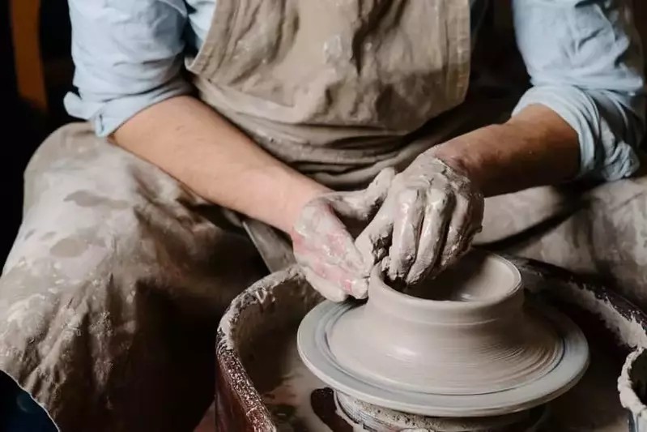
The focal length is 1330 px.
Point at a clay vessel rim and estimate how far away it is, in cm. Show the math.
Pixel: (446, 304)
Edges: (368, 296), (521, 288)
Size in pixels = √((521 - 368)² + (296 - 288)²) = 153 px
Physical size ≈ 15.5 cm
Distance = focal length × physical size / size in pixels = 1330 × 15.5 / 153 = 134.7 cm
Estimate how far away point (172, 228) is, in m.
1.612
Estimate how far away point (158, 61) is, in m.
1.689
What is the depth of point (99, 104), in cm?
175.2
